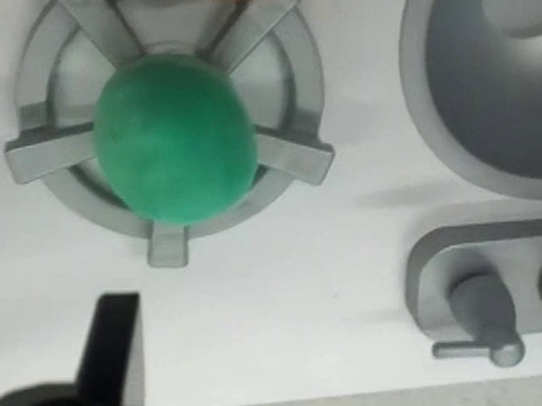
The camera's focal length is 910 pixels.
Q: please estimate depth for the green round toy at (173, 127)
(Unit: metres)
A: 0.309 metres, roughly.
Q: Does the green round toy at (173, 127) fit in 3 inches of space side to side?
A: yep
